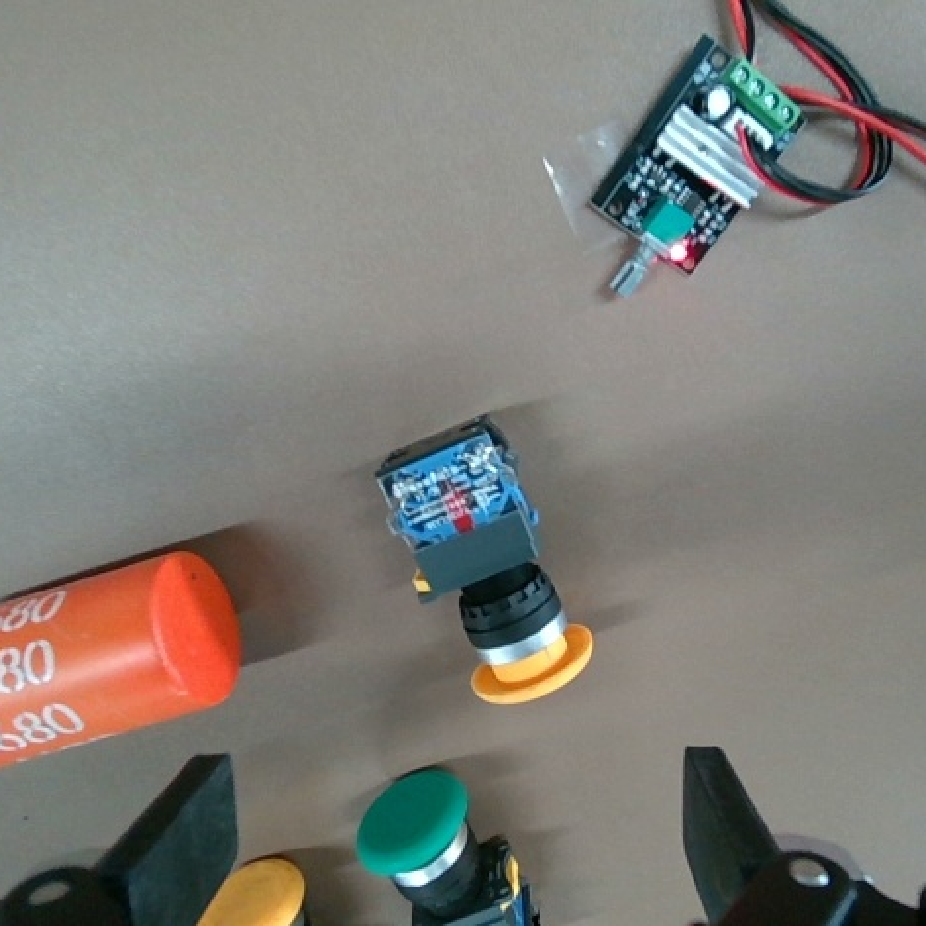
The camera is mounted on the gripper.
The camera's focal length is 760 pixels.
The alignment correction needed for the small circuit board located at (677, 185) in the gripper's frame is 54 millimetres right and 137 millimetres up.
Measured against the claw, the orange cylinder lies left.
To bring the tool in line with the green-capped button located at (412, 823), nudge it left.
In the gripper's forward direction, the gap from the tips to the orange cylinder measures 40 millimetres.
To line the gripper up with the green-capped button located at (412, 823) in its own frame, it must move 54 millimetres down.
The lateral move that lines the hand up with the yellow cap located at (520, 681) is 13 millimetres right.
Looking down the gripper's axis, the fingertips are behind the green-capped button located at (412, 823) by 72 millimetres.
